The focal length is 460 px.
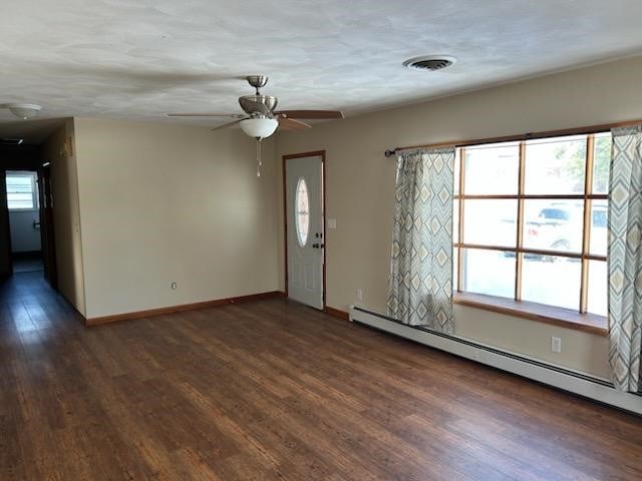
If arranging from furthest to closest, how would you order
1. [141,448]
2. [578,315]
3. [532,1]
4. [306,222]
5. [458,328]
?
[306,222]
[458,328]
[578,315]
[141,448]
[532,1]

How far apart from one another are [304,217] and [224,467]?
400 centimetres

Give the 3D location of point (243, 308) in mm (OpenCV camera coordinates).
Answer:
(-1048, 913, 6246)

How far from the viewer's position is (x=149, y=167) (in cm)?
572

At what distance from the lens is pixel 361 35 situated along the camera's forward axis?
2.53m

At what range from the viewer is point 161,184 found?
229 inches

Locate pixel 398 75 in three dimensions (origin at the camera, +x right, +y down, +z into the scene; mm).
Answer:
(576, -1223, 3436)

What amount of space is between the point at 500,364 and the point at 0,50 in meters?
4.16

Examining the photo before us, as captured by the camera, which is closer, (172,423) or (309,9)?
(309,9)

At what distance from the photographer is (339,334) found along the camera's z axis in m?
5.07

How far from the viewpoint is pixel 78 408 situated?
3379mm

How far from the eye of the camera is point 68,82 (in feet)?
11.4

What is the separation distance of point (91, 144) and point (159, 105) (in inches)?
54.8

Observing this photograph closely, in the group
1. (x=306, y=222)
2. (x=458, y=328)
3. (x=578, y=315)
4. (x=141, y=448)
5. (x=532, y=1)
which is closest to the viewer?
(x=532, y=1)

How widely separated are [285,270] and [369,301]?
6.03 ft

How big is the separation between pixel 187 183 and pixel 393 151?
109 inches

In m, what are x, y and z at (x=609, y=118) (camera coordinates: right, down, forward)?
(1.97, -0.83, 3.17)

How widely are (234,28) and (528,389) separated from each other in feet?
10.7

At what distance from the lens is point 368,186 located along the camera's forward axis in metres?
5.20

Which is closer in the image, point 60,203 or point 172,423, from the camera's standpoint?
point 172,423

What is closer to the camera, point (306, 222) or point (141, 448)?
point (141, 448)

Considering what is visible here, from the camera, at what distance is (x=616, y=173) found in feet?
10.2

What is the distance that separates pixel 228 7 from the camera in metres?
2.11
